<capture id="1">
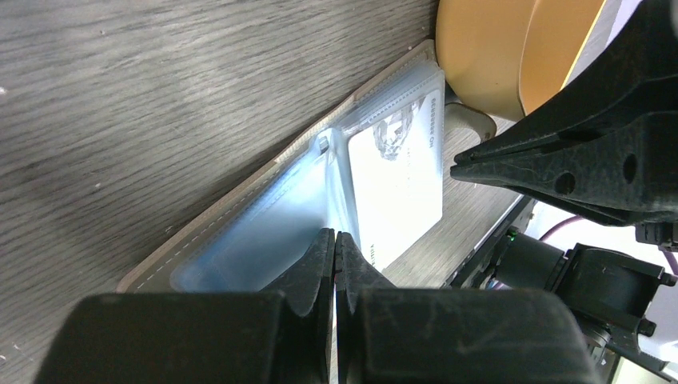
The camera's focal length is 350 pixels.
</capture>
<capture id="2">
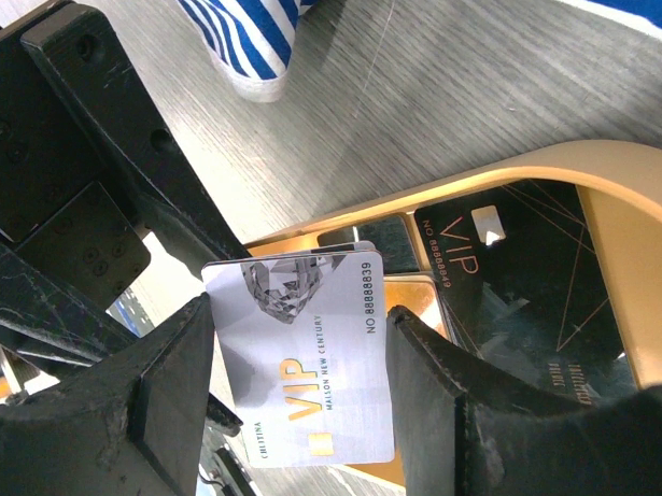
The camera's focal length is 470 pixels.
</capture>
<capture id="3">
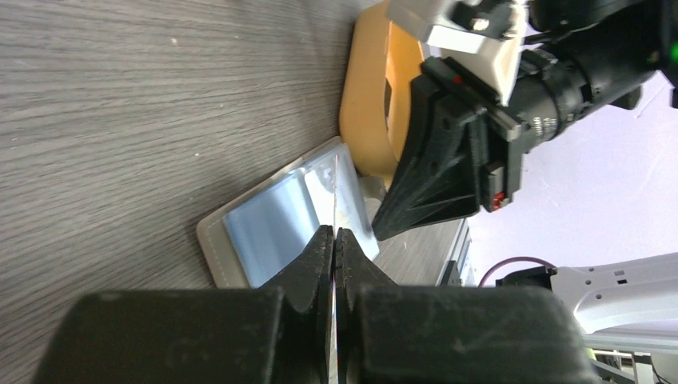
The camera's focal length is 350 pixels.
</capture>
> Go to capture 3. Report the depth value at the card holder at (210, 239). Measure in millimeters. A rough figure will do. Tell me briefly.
157 mm or so.
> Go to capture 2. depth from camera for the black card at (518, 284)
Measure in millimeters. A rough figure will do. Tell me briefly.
146 mm from the camera.
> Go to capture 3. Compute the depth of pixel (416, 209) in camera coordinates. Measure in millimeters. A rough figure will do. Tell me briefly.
Estimated at 248 mm.
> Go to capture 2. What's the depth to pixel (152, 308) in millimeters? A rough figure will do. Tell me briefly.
450 mm from the camera.
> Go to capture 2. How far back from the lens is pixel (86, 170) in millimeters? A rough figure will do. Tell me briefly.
154 mm, roughly.
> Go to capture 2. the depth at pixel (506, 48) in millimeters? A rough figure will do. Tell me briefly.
133 mm or so.
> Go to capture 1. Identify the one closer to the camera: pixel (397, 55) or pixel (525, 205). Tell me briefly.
Going with pixel (397, 55).
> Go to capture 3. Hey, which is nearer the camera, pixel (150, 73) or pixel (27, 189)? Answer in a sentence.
Pretty sure it's pixel (27, 189).
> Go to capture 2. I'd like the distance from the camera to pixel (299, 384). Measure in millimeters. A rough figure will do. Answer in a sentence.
It's about 153 mm away.
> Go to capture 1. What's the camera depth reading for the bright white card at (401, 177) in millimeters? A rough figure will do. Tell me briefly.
Roughly 160 mm from the viewpoint.
